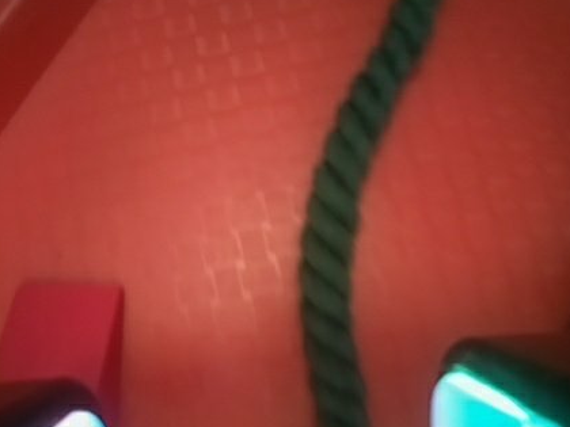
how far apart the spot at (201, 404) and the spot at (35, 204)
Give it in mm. about 72mm
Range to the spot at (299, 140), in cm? about 12.5cm
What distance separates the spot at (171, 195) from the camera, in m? about 0.123m
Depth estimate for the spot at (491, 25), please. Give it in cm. about 13.0cm
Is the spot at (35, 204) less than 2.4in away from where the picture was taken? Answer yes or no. no
